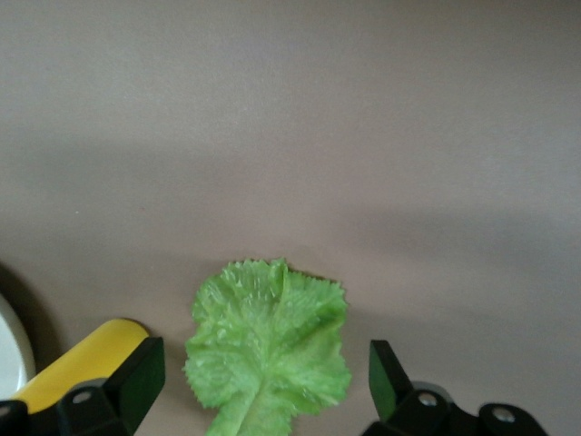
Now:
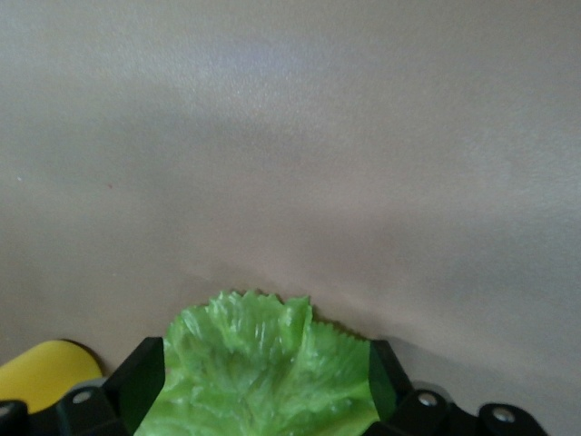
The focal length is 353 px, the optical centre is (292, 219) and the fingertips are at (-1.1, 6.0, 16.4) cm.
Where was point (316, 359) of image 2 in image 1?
[293, 295]
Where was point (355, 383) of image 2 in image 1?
[319, 306]
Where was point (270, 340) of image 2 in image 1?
[264, 288]
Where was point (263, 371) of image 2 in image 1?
[262, 309]
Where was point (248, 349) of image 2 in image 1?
[251, 296]
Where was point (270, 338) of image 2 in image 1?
[263, 287]
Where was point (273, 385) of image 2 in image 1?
[270, 316]
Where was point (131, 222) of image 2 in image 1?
[160, 230]
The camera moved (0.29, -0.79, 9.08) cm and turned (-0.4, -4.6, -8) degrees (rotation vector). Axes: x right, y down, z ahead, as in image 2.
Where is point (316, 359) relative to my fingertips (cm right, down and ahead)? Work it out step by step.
Same point in image 1: (293, 295)
Lens distortion: small
Without the rotation = (293, 295) rotated by (0.4, 4.6, 8) degrees = (311, 294)
Parallax in y = 294 - 359 = -65 px
Pixels from centre = 294 - 219 = 75 px
Depth = (focal length * move down - pixels from centre * move ahead) / parallax = (353 * (-0.79) - 75 * 9.08) / (-65) = (-278.87 - 681) / (-65) = -959.87 / (-65) = 14.8 cm
Right of the camera = (x - centre x) * depth / focal length = (316 - 292) * 14.8 / 353 = 1.0 cm
Down from the camera = (y - centre y) * depth / focal length = (359 - 219) * 14.8 / 353 = 5.9 cm
From the fingertips = (right, down, depth) - fingertips = (1.0, 5.9, 14.8) - (-1.1, 6.0, 16.4) = (2.1, -0.1, -1.6) cm
Between the fingers? maybe
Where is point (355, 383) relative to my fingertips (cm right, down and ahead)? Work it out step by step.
Same point in image 1: (319, 306)
Lens distortion: small
Without the rotation = (319, 306) rotated by (0.4, 4.6, 8) degrees = (335, 309)
Parallax in y = 309 - 383 = -74 px
Pixels from centre = 309 - 219 = 90 px
Depth = (focal length * move down - pixels from centre * move ahead) / parallax = (353 * (-0.79) - 90 * 9.08) / (-74) = (-278.87 - 817.2) / (-74) = -1096.07 / (-74) = 14.8 cm
Right of the camera = (x - centre x) * depth / focal length = (355 - 292) * 14.8 / 353 = 2.6 cm
Down from the camera = (y - centre y) * depth / focal length = (383 - 219) * 14.8 / 353 = 6.9 cm
From the fingertips = (right, down, depth) - fingertips = (2.6, 6.9, 14.8) - (-1.1, 6.0, 16.4) = (3.7, 0.9, -1.6) cm
Between the fingers? maybe
